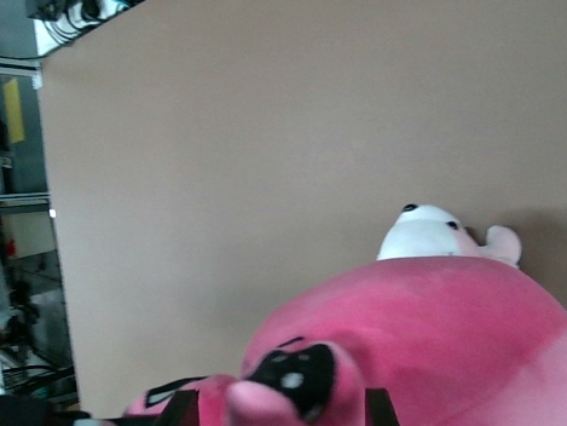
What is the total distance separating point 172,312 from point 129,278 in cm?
18.3

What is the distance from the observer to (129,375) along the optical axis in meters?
1.190

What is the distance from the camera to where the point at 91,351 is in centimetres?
134.9

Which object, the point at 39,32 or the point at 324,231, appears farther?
the point at 39,32

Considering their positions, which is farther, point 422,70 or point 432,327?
point 422,70

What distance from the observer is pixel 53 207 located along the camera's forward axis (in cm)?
142.2

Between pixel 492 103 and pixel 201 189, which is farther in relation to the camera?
pixel 201 189

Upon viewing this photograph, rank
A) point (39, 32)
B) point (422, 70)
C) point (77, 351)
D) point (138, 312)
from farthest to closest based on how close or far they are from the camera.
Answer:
point (77, 351), point (39, 32), point (138, 312), point (422, 70)

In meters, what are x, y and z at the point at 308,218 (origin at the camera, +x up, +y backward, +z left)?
(-0.009, -0.705, -0.039)

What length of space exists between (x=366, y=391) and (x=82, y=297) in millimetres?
1350

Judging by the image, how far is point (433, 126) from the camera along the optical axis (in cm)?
55.1

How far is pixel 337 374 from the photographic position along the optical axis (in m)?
0.152

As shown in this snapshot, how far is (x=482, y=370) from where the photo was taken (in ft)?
0.531

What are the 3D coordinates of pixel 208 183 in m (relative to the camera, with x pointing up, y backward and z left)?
(0.053, -0.874, 0.136)

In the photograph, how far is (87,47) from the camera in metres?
1.159

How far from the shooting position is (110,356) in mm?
1259

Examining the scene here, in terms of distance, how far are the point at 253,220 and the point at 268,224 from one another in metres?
0.038

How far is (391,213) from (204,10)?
501 mm

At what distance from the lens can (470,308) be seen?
18.0 centimetres

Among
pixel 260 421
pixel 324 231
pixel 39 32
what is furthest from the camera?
pixel 39 32

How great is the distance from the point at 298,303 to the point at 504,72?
1.336 feet

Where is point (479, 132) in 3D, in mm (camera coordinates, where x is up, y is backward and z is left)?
(89, -512, -218)

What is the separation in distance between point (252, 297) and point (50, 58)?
95.0cm
